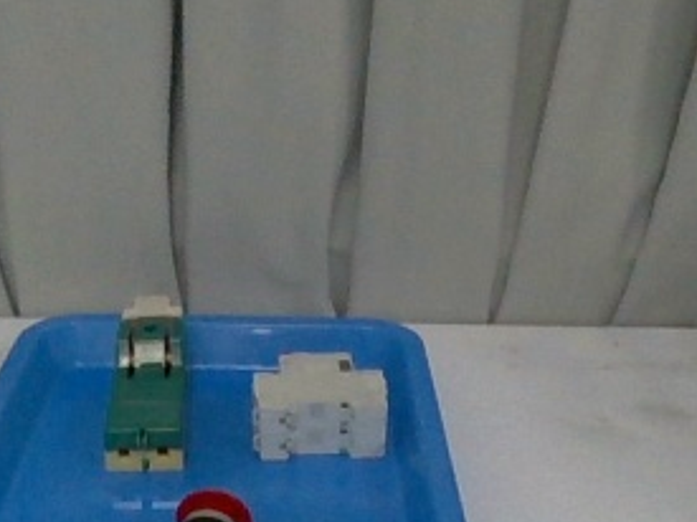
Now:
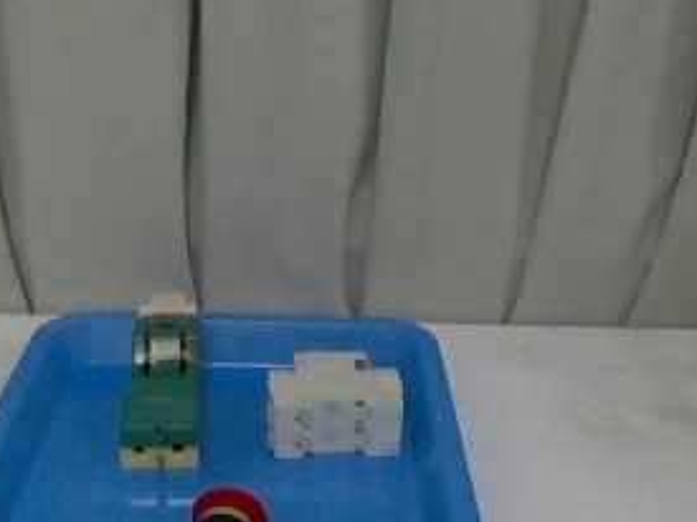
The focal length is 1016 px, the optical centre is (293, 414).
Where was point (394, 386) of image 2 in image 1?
[378, 387]
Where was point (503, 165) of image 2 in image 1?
[486, 165]
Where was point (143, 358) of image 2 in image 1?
[127, 361]
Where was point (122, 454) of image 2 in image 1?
[107, 458]
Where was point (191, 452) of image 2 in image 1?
[175, 455]
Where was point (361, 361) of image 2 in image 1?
[345, 362]
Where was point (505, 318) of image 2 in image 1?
[490, 318]
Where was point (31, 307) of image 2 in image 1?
[16, 311]
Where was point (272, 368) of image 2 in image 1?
[257, 370]
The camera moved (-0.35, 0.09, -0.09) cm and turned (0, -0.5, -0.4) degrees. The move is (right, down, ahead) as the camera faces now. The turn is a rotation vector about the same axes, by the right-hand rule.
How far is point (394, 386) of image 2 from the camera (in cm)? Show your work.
In image 1: (378, 387)
Lens distortion: small
With the camera's turn undone = (378, 387) rotated by (0, 0.5, 0.4) degrees = (387, 388)
Shift in x = 387 − 394 = -7 px, too small to triangulate
Depth by eye ≈ 60.4 cm
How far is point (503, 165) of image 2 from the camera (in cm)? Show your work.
In image 1: (486, 165)
Lens distortion: small
With the camera's turn undone = (486, 165) rotated by (0, 0.5, 0.4) degrees = (497, 166)
Shift in x = 497 − 503 = -6 px, too small to triangulate
Depth by eye ≈ 67.4 cm
